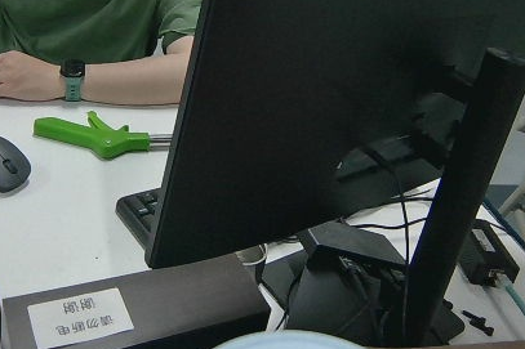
- real length of the white label located at (85, 317): 7.7 cm
- the white label located at (85, 317) to the monitor located at (357, 1) straight line: 34.7 cm
